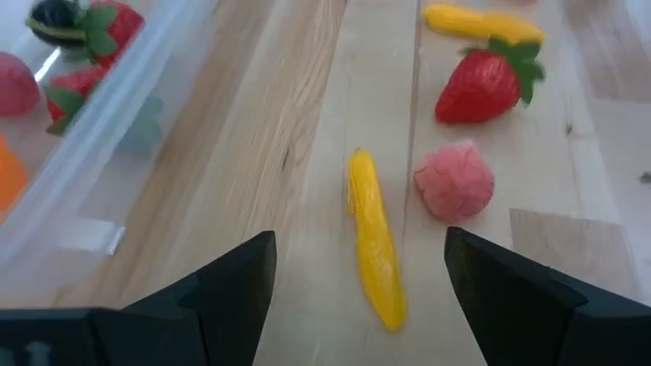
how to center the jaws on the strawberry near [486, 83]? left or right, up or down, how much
5.7 centimetres to the right and 4.9 centimetres up.
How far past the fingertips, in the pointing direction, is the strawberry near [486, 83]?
Approximately 4.9 centimetres.
